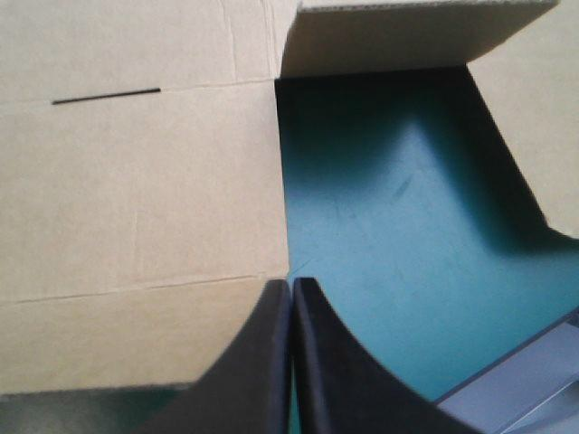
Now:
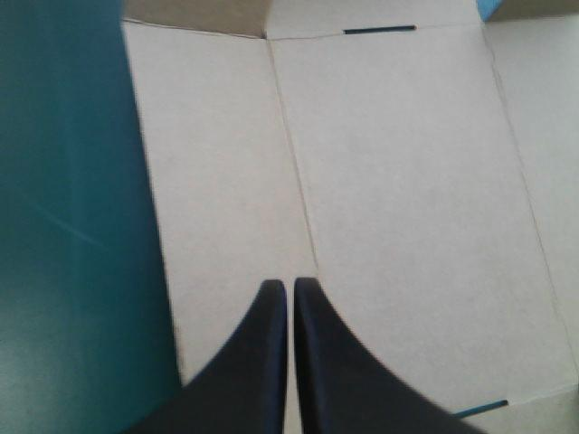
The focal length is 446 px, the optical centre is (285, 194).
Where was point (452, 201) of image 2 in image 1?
out of view
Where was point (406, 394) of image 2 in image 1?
on the gripper
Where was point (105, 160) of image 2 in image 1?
out of view
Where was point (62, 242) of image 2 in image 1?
out of view
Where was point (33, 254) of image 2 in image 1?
out of view
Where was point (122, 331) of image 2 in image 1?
out of view
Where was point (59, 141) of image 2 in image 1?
out of view
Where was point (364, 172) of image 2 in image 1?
out of view
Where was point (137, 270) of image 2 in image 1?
out of view
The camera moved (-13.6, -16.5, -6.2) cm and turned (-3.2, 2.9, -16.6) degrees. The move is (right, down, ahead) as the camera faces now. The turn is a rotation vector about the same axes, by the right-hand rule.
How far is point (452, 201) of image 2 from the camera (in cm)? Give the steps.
Same point in image 1: out of view, so can't triangulate
Depth by eye ≈ 33.9 cm
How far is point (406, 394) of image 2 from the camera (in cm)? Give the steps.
Same point in image 1: it moves with the camera, so can't triangulate
Depth by eye ≈ 6.7 cm
